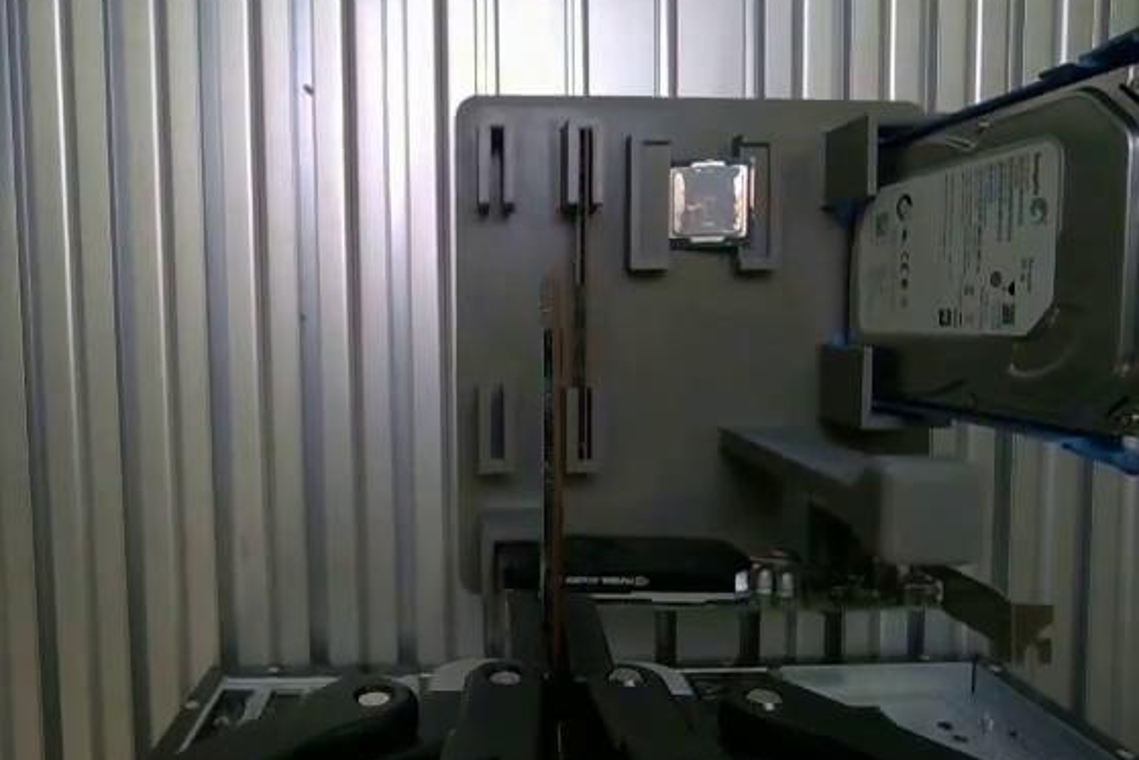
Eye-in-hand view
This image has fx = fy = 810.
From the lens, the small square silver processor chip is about 34 centimeters away.
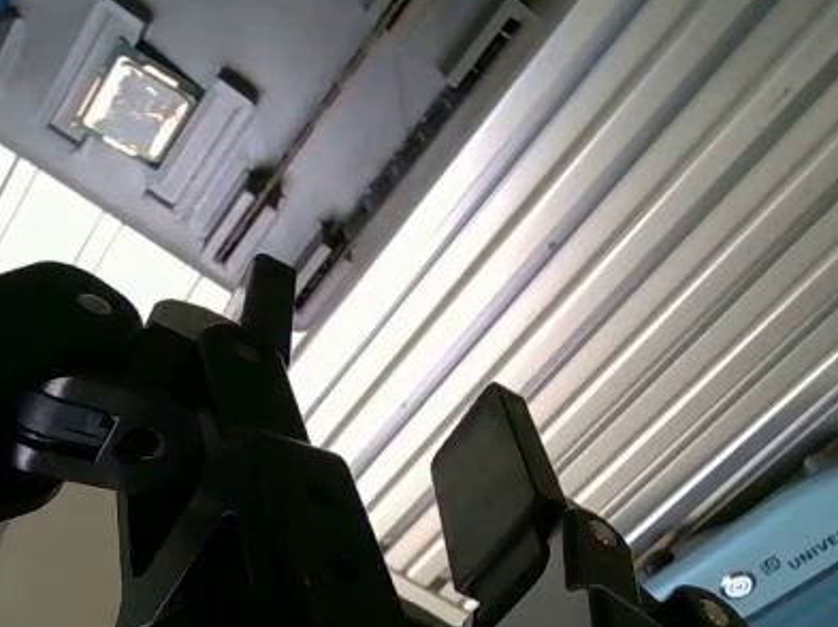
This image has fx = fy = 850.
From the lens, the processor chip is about 32 centimeters away.
